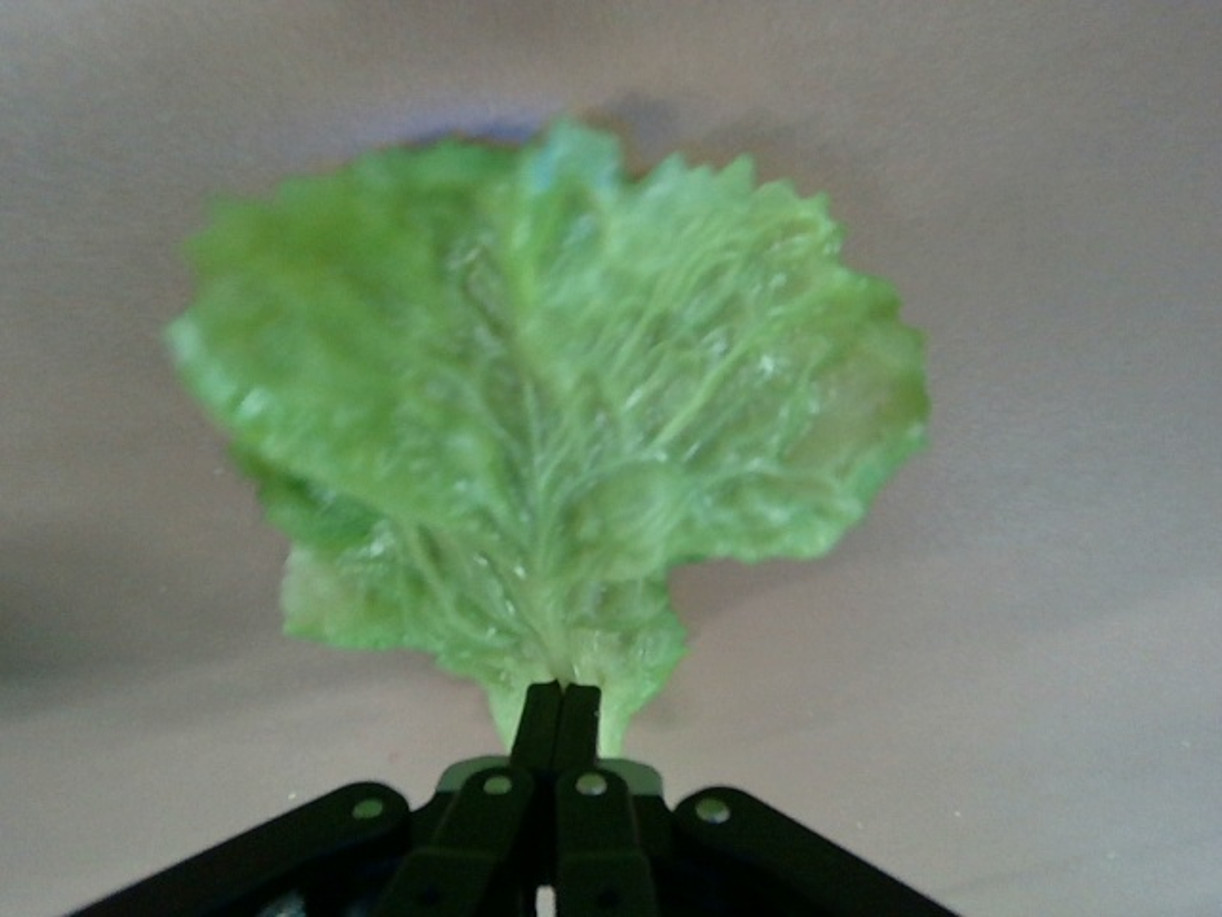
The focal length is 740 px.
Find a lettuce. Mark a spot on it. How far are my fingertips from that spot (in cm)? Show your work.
Where the fingertips would meet: at (566, 730), depth ≈ 16.4 cm
Lettuce: at (516, 381), depth ≈ 12.6 cm
Forward = object depth - fingertip depth = 12.6 - 16.4 = -3.8 cm
Right of the fingertips ≈ -0.6 cm
Down from the fingertips ≈ -7.3 cm
Distance = √(forward² + right² + down²) = √((-3.8)² + (-0.6)² + (-7.3)²) = 8.3 cm
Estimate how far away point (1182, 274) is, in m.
0.135
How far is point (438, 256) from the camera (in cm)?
11.5
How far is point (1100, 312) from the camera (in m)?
0.138
